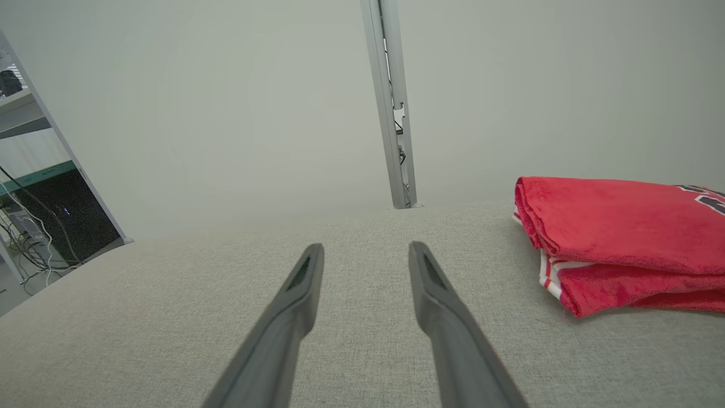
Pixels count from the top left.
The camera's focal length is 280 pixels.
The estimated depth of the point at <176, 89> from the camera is 70.3 centimeters.
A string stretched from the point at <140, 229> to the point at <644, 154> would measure 147.6 centimeters.
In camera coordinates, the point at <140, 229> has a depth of 96.4 centimeters.
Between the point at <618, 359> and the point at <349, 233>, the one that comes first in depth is the point at <618, 359>.
